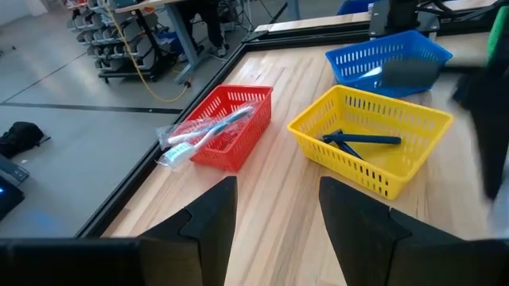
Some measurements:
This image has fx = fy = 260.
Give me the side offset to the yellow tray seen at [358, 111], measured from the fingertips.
right by 13.2 centimeters
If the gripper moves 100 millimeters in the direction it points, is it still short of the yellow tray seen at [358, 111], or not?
yep
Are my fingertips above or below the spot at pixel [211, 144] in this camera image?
below
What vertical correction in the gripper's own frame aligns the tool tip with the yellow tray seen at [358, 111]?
down by 2.3 centimeters
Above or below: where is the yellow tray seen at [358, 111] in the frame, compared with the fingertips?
above
